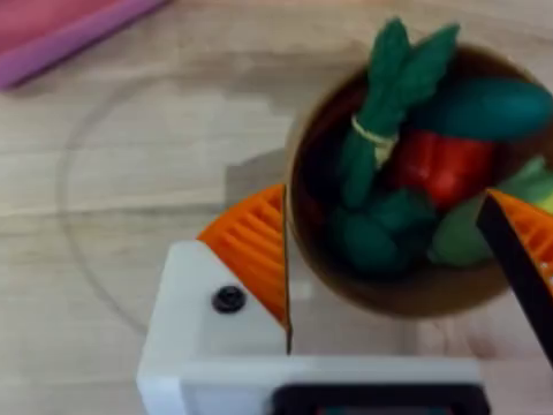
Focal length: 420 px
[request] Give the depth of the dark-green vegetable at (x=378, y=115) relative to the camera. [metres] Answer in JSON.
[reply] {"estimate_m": 0.215}
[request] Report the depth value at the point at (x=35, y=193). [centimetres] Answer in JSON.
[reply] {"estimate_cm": 32.2}
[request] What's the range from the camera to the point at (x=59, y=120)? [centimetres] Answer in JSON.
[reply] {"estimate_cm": 32.0}
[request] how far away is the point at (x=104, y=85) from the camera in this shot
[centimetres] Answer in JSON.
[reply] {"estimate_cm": 31.8}
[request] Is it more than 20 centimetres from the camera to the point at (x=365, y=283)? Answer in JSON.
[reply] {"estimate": true}
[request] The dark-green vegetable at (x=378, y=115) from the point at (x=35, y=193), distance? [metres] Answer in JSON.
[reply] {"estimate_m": 0.262}
